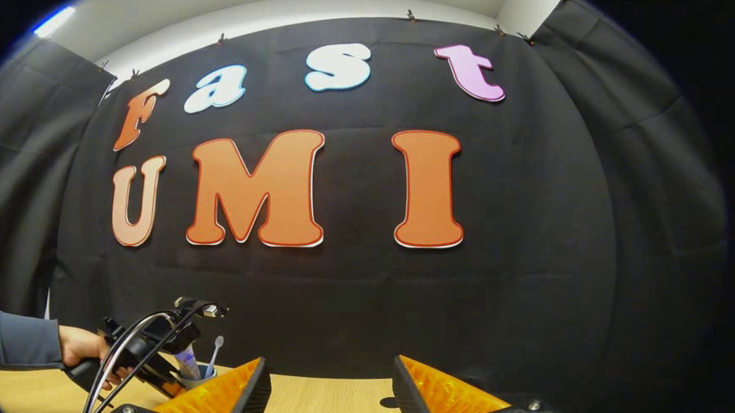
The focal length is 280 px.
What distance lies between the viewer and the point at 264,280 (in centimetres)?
55.1

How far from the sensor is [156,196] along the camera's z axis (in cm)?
59.7

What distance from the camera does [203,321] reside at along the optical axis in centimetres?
53.2

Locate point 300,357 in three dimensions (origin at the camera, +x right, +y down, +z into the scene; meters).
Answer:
(-0.150, 0.404, 0.524)

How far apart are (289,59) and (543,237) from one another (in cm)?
90.8

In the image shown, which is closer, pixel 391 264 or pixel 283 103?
pixel 391 264

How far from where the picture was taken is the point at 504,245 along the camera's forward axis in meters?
0.557

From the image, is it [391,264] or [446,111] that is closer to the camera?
[391,264]

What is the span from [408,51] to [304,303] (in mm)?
847

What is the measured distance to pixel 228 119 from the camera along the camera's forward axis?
0.647m

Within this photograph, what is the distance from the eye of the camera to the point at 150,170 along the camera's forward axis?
2.019 feet

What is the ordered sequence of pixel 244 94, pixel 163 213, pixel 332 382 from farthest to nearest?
pixel 244 94 → pixel 163 213 → pixel 332 382

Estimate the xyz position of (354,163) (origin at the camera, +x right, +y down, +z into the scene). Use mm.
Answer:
(-28, -111, 595)

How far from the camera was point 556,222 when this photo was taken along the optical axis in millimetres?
561

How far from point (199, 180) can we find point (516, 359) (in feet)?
3.236

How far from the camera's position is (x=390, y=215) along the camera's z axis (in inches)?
22.48

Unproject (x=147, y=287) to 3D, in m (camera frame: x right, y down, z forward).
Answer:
(-0.635, 0.242, 0.545)

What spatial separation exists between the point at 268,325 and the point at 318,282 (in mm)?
177

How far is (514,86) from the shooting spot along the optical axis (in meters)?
0.641

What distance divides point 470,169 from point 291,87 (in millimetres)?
529

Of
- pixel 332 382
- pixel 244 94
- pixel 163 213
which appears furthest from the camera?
pixel 244 94

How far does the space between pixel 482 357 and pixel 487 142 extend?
1.946 ft

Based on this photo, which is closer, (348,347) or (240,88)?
(348,347)
